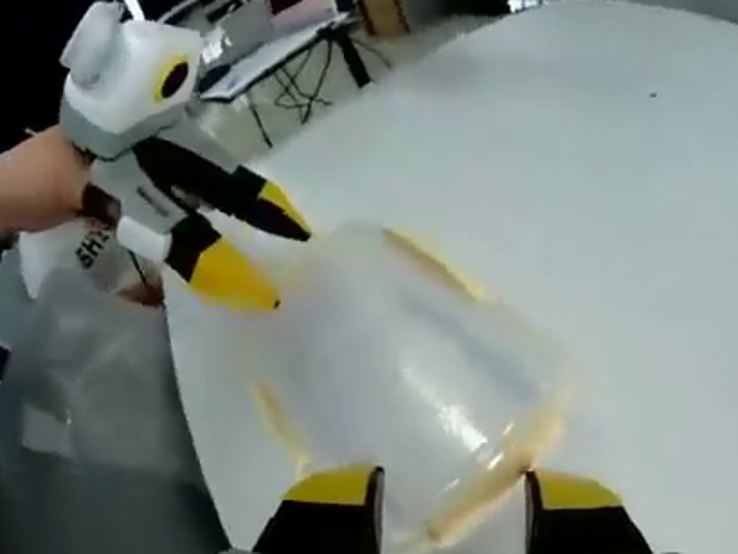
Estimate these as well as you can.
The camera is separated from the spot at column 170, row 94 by 17.3 centimetres.
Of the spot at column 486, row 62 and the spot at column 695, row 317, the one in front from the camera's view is the spot at column 695, row 317.
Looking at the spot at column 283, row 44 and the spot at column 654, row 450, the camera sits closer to the spot at column 654, row 450.
